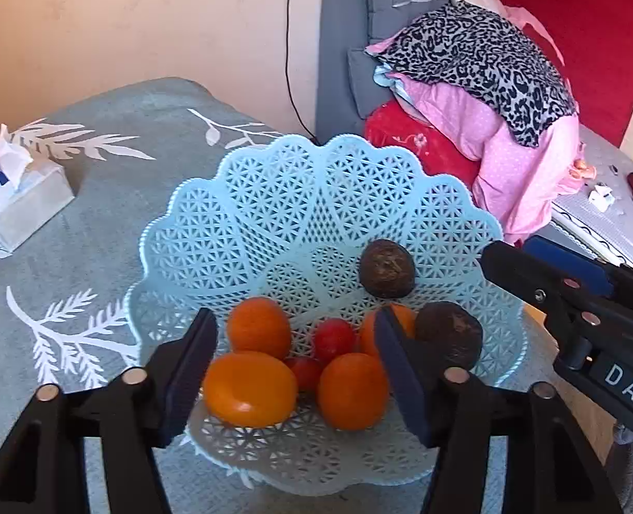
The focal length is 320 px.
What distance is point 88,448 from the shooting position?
12.4 centimetres

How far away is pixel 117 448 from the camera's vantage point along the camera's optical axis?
0.047 m

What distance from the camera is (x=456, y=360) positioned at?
0.143 metres

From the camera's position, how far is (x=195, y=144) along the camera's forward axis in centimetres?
31.4

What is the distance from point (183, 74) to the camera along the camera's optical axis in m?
0.938

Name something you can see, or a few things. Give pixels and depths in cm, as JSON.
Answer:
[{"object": "basket", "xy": [299, 210], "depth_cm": 23.0}]

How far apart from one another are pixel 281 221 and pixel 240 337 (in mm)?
100

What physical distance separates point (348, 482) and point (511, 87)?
3.856 ft

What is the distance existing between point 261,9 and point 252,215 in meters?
1.198

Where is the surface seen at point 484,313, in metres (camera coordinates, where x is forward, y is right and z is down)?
(0.169, 0.100, 0.035)

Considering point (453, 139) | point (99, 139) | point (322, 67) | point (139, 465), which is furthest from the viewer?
point (322, 67)

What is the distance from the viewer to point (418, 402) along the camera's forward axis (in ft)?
0.243

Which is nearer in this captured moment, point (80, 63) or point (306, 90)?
point (80, 63)

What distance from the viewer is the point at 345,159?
223mm

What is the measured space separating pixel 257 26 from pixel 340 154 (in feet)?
3.818

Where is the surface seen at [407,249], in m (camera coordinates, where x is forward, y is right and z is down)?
(0.220, 0.064, -0.005)

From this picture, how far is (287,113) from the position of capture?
1412 millimetres
